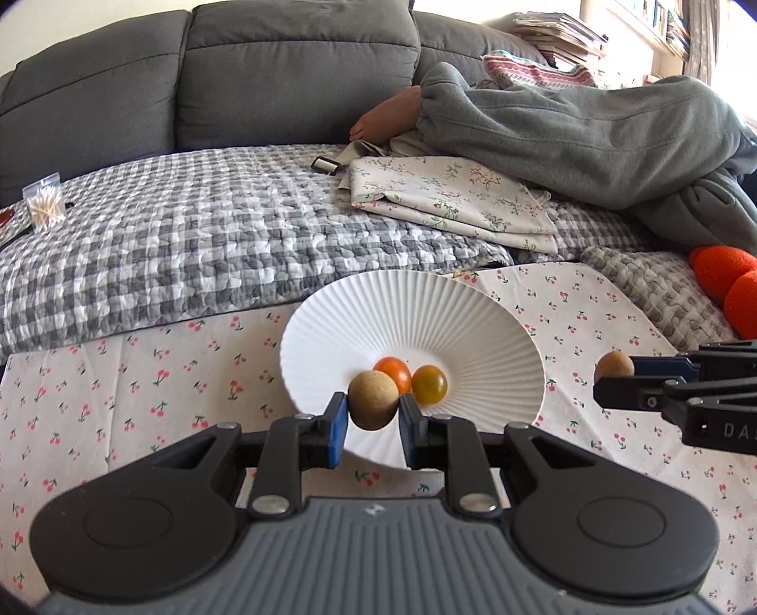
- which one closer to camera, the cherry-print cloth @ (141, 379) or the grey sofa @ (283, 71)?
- Closer: the cherry-print cloth
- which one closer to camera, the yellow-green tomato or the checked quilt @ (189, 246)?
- Closer: the yellow-green tomato
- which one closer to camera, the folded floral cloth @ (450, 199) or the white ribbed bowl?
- Closer: the white ribbed bowl
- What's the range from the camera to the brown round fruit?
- 14.2 cm.
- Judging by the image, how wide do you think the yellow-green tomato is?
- Somewhere near 2.8 cm.
